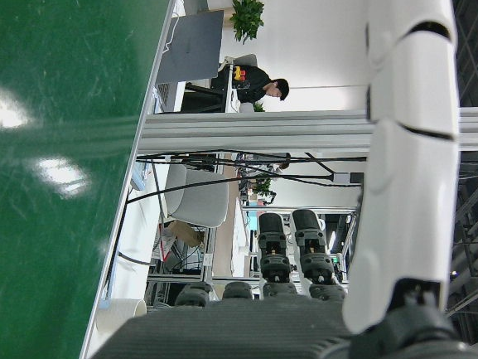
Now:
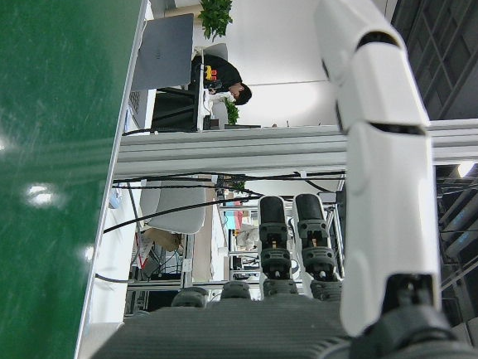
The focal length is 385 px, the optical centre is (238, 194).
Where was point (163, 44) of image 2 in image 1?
[193, 39]
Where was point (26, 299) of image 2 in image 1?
[59, 226]
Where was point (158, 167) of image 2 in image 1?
[181, 143]
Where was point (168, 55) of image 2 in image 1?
[197, 50]
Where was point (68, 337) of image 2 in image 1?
[92, 272]
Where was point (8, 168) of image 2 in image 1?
[50, 108]
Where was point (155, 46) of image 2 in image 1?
[185, 40]
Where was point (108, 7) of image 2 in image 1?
out of view
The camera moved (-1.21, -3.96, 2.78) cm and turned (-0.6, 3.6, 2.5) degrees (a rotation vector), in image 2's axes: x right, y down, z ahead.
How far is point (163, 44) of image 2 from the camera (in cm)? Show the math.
Same point in image 1: (193, 39)
Lens distortion: small
Without the rotation = (193, 39) rotated by (0.6, -3.6, -2.5) degrees = (161, 35)
Shift in y = 35 - 44 = -9 px, too small to triangulate
Depth by eye ≈ 129.0 cm
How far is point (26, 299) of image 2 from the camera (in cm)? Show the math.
Same point in image 1: (59, 226)
Lens distortion: small
Without the rotation = (59, 226) rotated by (0.6, -3.6, -2.5) degrees = (30, 231)
Shift in y = 231 - 299 = -68 px
Pixels from centre = 231 - 194 = 37 px
Depth = (focal length × move down - pixels from centre × move ahead) / shift = (385 × (-3.96) - 37 × 2.78) / (-68) = (-1524.6 - 102.86) / (-68) = -1627.46 / (-68) = 23.9 cm
